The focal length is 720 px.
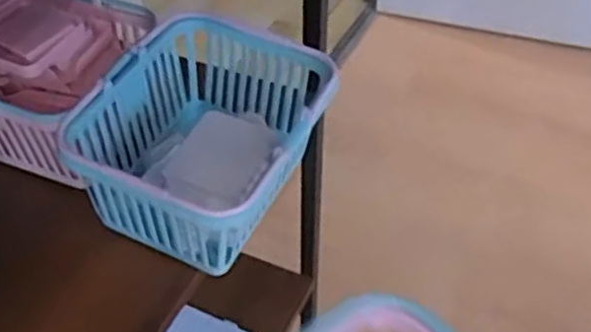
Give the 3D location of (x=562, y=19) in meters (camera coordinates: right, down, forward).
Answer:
(0.540, -0.297, 1.482)

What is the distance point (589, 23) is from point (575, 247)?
519 millimetres

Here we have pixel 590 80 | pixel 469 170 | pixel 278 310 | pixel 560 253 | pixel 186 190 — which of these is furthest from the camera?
pixel 590 80

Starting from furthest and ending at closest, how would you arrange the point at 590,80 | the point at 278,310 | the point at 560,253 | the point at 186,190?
the point at 590,80 > the point at 560,253 > the point at 278,310 > the point at 186,190

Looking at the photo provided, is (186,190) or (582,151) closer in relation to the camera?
(186,190)

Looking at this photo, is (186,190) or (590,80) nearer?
(186,190)

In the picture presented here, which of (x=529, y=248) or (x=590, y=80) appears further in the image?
(x=590, y=80)

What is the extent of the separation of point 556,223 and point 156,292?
0.953 metres

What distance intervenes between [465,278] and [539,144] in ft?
1.142

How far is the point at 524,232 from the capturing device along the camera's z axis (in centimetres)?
122.3

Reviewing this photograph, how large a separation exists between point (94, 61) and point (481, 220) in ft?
2.980

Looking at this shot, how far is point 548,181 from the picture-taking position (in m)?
1.302

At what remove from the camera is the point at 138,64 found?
0.462m

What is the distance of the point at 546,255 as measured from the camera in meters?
1.187

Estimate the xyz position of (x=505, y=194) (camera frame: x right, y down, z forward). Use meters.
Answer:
(0.371, 0.051, 1.286)

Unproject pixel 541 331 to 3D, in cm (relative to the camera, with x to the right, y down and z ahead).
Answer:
(36.7, 24.7, 108.5)

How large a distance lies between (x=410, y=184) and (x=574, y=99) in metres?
0.413

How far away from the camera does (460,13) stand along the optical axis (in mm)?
1510

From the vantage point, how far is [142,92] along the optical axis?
0.464 meters

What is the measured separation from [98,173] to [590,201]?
1.068 meters

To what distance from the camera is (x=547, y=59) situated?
1499mm

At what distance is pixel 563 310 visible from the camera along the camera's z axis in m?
1.112

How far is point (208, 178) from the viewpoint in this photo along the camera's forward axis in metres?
0.413
